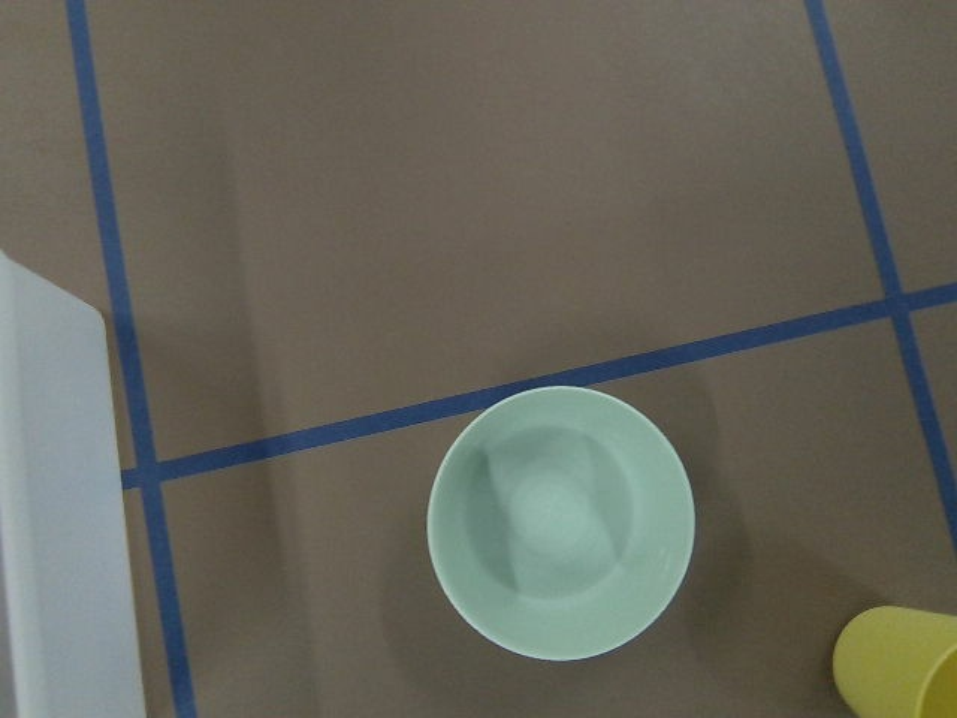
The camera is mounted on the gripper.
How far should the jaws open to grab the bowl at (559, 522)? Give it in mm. Probably around 117 mm.
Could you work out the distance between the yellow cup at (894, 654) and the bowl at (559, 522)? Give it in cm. approx 15.4 cm
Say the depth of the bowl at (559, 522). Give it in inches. I'd say 13.7 in.
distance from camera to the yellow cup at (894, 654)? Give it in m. Around 0.297 m.
